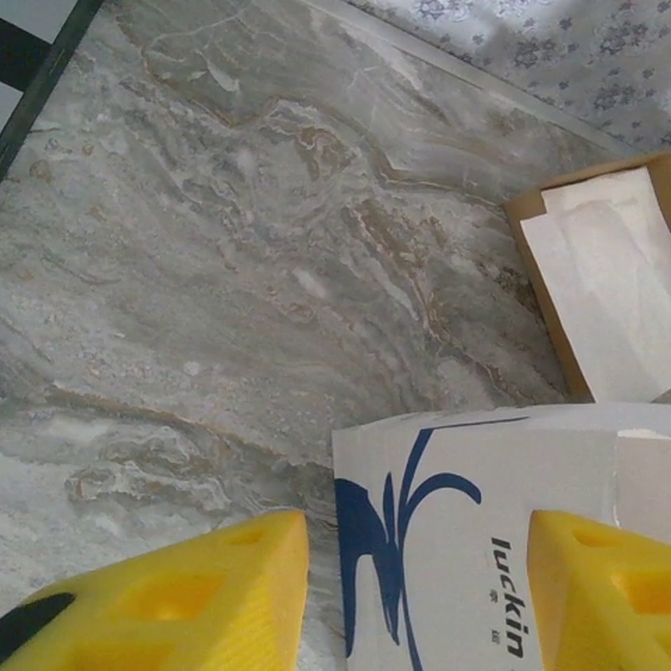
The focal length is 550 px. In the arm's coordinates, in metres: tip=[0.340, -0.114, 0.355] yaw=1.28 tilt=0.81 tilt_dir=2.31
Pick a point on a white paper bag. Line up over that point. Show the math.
White paper bag: pixel (438, 489)
Going straight down, the gripper lands at: (185, 480)
Gap right in the image ≈ 0.106 m
Gap up in the image ≈ -0.002 m
Image right, in the arm's axes = (cos(yaw), sin(yaw)) = (cos(1.28), sin(1.28)) = (0.287, 0.958)
Image up, in the arm's axes = (-sin(yaw), cos(yaw)) = (-0.958, 0.287)
Move = gap right * image right + gap up * image up = 0.106 * (0.287, 0.958) + (-0.002) * (-0.958, 0.287) = (0.032, 0.101) m
New position = tip + move = (0.340, -0.114) + (0.032, 0.101) = (0.372, -0.013) m
Distance to move = sqrt(0.032^2 + 0.101^2) = 0.106 m
Lined up to begin with (within 0.02 m)? 0.106 >= 0.02, so no
